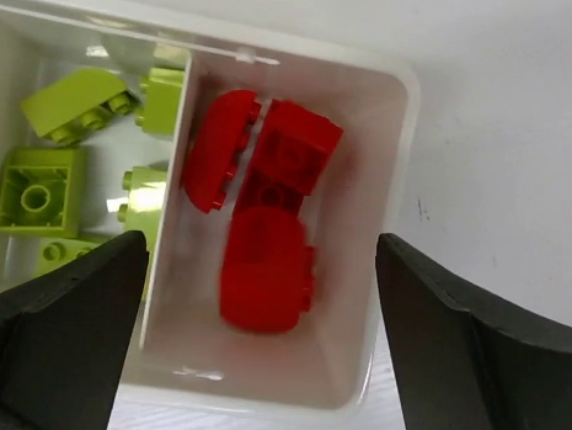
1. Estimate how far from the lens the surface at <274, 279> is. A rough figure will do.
It's about 8 in away.
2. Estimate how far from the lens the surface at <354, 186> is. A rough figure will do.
It's about 9 in away.
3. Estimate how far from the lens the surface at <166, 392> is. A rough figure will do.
It's about 7 in away.
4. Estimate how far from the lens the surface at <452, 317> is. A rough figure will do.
It's about 3 in away.
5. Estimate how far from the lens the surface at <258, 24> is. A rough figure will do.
It's about 10 in away.
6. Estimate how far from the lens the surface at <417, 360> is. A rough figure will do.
It's about 4 in away.
